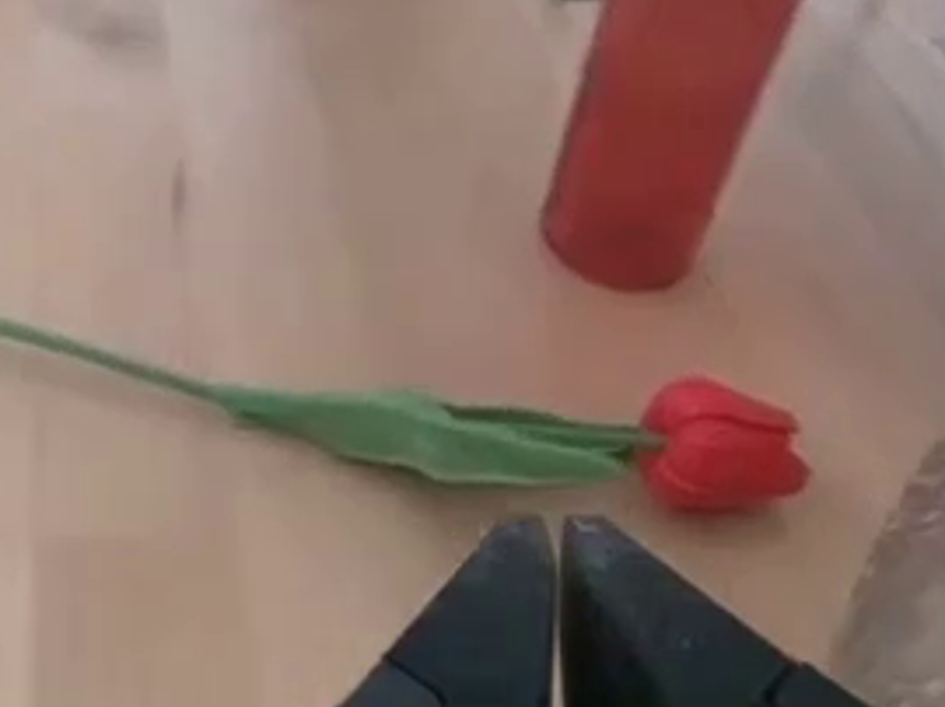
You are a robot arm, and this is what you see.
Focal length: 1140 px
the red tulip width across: 36 mm
